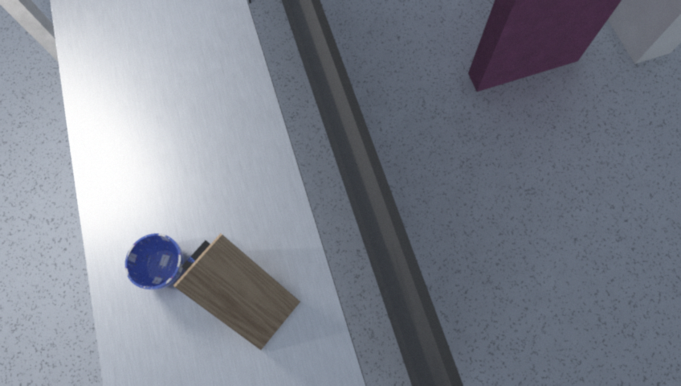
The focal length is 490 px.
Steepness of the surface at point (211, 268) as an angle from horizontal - 44 deg
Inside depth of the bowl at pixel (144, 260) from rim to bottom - 0.05 m
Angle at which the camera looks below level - 71 deg
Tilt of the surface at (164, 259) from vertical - 90 deg
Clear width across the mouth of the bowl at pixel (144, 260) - 0.11 m
